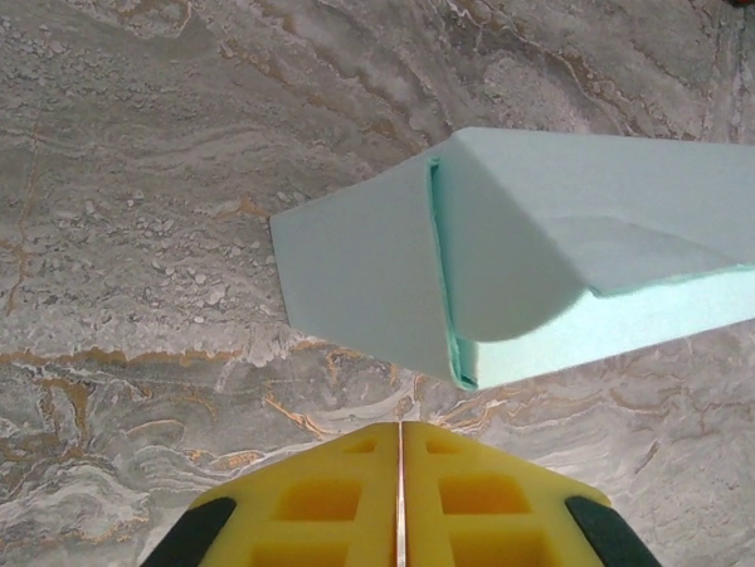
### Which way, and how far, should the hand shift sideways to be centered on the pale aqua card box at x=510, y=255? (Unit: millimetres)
right by 17 millimeters

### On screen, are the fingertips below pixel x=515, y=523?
no

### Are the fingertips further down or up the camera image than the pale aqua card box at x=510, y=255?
down

